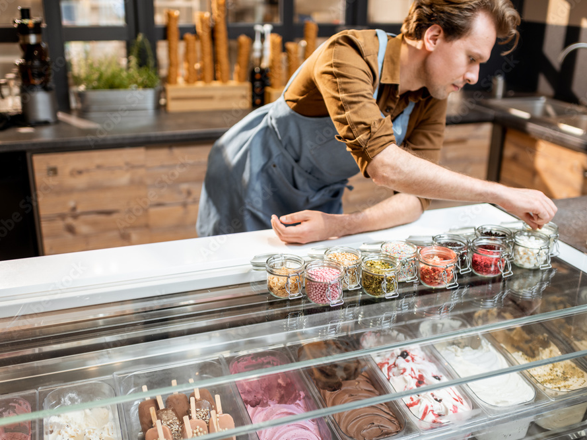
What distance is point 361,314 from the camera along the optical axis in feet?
3.54

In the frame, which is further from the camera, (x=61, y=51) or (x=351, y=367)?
(x=61, y=51)

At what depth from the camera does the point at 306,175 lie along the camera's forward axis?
5.91 ft

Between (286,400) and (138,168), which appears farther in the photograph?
(138,168)

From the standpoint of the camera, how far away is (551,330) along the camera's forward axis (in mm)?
1136

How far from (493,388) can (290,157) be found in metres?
0.95

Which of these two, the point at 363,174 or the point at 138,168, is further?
the point at 138,168

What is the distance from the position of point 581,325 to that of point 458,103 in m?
2.52

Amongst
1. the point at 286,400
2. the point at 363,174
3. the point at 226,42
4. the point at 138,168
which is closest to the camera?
the point at 286,400

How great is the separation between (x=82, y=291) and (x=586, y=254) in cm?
118

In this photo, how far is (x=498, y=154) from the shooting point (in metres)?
3.25

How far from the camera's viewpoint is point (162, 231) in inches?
114

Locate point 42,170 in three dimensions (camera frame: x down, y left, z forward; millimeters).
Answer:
(-223, 1131, 2560)

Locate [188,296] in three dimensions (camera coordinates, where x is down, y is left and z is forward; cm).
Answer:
(16, 21, 115)

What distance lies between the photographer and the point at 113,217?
276 cm

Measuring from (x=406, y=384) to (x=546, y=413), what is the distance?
285 mm

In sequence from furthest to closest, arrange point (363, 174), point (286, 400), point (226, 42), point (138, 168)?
point (226, 42) → point (138, 168) → point (363, 174) → point (286, 400)

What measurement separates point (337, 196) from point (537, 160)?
5.16 ft

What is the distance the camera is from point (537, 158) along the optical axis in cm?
301

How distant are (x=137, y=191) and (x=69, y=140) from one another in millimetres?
388

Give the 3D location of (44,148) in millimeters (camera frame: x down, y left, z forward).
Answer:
(-319, 1104, 2519)

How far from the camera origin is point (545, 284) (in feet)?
3.95

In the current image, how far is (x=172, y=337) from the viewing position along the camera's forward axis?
1.00 meters
